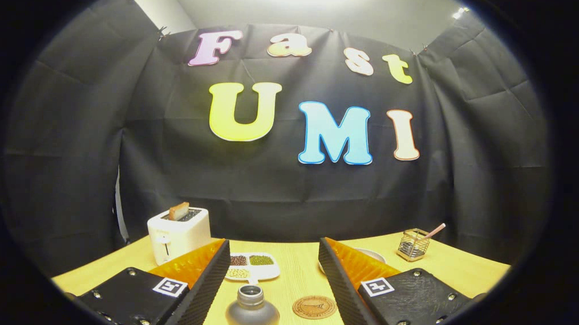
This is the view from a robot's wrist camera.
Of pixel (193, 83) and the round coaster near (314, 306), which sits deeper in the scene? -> Pixel (193, 83).
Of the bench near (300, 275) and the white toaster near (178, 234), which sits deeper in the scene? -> The bench.
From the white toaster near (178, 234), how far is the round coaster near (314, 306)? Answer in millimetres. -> Roughly 320 mm.
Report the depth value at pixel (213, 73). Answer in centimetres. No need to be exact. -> Roughly 71 cm.
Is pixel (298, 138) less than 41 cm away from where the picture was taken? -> No.
